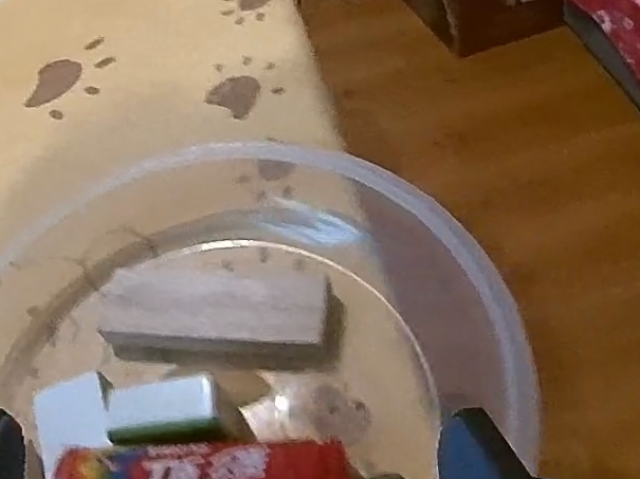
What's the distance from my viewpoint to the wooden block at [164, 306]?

around 254 mm

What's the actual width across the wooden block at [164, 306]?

around 34 mm

